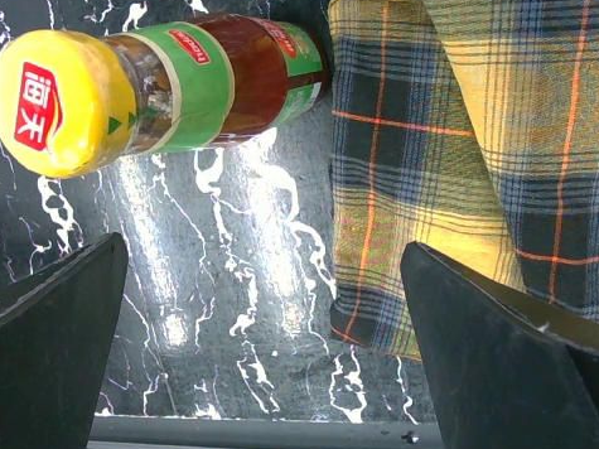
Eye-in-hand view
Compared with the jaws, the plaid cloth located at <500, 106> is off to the right.
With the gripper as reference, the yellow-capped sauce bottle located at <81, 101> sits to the left.
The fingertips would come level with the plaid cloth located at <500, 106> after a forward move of 3 in.
